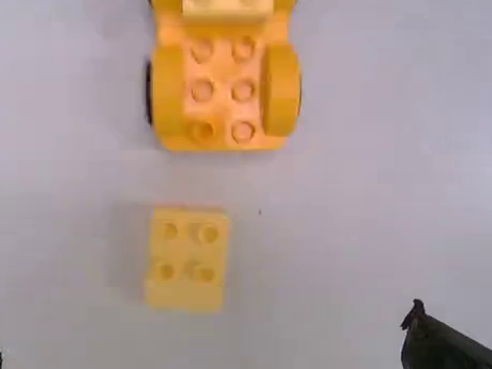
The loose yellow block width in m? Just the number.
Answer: 0.033
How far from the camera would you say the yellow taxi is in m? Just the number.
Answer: 0.168
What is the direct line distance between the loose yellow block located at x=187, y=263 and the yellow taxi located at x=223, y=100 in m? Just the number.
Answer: 0.070
